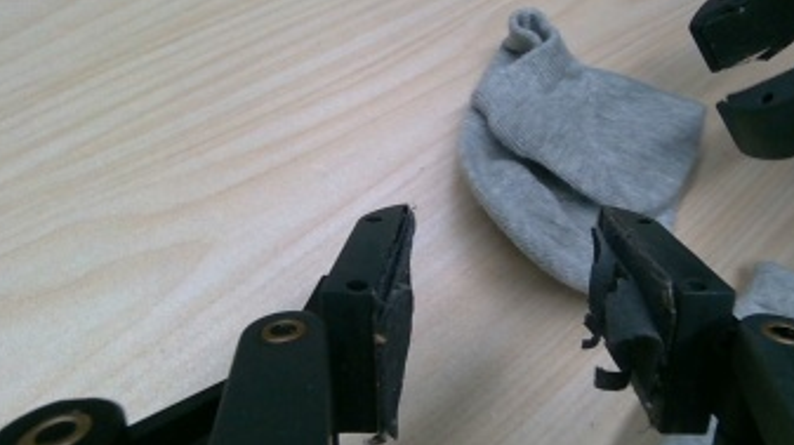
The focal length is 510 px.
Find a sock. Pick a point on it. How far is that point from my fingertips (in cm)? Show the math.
Where the fingertips would meet: pixel (508, 253), depth ≈ 11.2 cm
Sock: pixel (580, 140), depth ≈ 15.7 cm
Ahead = object depth - fingertip depth = 15.7 - 11.2 = 4.5 cm
Right of the fingertips ≈ 2.7 cm
Down from the fingertips ≈ -3.2 cm
Distance = √(ahead² + right² + down²) = √(4.5² + 2.7² + (-3.2)²) = 6.1 cm
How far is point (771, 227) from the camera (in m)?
0.170
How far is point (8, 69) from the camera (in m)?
0.167
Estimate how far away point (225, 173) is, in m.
0.156
